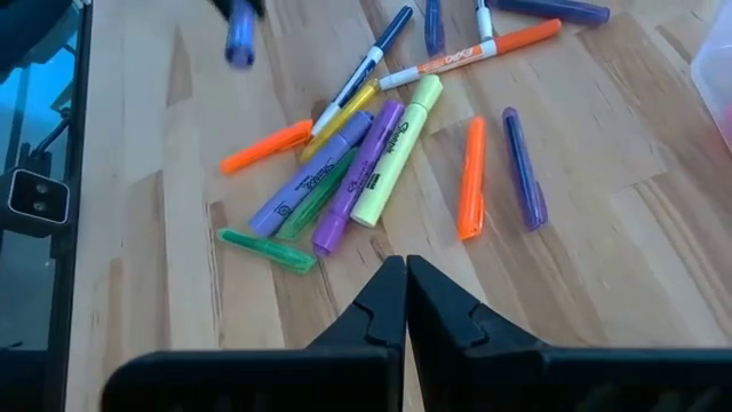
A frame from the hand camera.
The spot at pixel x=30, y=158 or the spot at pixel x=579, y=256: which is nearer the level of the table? the spot at pixel x=579, y=256
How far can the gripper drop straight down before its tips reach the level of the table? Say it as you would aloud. thirteen centimetres
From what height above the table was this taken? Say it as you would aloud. twenty-three centimetres
